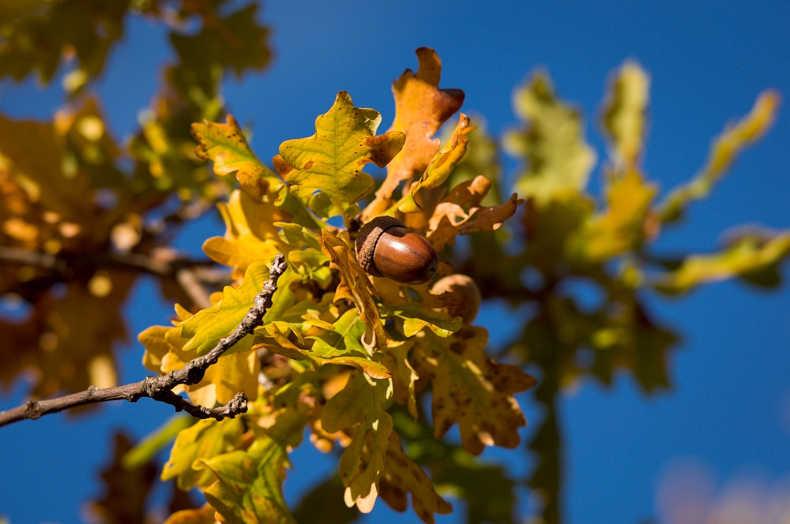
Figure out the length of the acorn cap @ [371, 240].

16 mm

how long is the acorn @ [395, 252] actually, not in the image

24 mm

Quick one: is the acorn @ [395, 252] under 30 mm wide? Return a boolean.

true

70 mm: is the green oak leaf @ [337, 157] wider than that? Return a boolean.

false

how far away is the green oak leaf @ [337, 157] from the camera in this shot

310 mm

